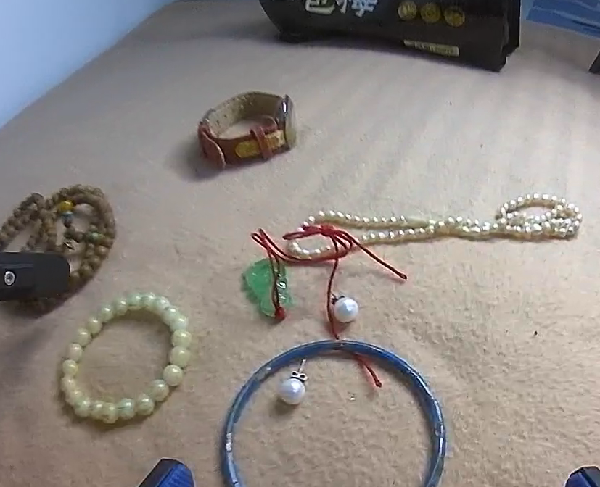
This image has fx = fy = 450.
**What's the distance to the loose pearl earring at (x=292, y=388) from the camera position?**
137 millimetres.

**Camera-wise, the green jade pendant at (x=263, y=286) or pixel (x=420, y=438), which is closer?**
It looks like pixel (x=420, y=438) is nearer.

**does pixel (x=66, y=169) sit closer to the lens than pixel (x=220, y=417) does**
no

